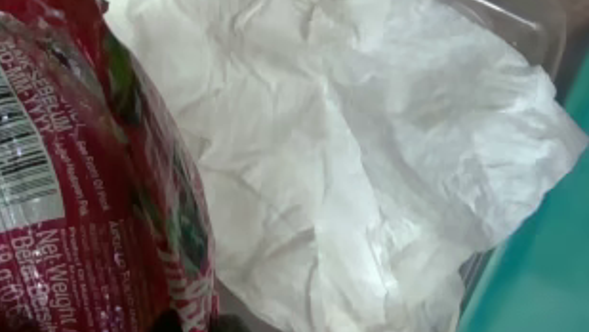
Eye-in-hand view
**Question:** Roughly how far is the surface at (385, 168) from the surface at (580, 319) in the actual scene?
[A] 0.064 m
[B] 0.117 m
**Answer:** A

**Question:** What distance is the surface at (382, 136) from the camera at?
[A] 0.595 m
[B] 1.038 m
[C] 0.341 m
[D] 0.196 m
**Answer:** D

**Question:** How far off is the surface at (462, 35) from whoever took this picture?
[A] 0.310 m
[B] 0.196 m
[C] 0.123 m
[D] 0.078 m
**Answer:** B

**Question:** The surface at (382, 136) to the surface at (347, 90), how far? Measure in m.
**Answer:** 0.017 m

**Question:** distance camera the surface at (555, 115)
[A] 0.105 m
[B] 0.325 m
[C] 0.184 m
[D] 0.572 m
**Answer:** C

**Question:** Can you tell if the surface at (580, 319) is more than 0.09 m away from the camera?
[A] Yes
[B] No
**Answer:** A

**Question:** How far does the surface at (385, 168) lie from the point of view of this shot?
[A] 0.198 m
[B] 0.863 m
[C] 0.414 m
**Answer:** A

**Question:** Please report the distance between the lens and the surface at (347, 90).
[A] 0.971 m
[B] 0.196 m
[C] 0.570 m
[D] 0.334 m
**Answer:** B

